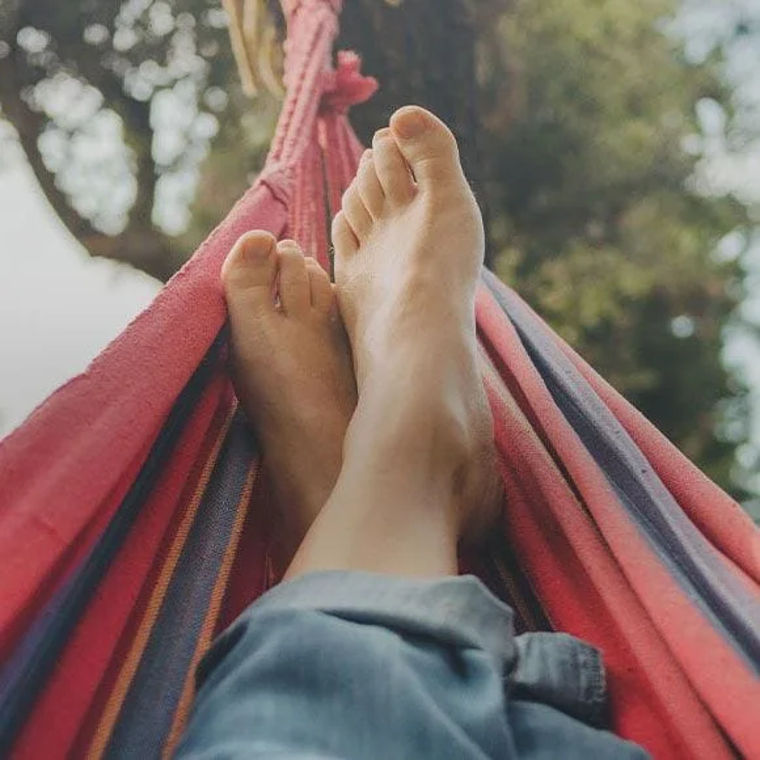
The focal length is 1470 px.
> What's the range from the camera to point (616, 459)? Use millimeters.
I'd say 765 mm.
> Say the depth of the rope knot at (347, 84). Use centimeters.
Roughly 113.3 cm.
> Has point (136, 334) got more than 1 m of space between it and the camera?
no
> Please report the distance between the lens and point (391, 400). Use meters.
0.788 m.
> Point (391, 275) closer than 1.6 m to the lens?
yes
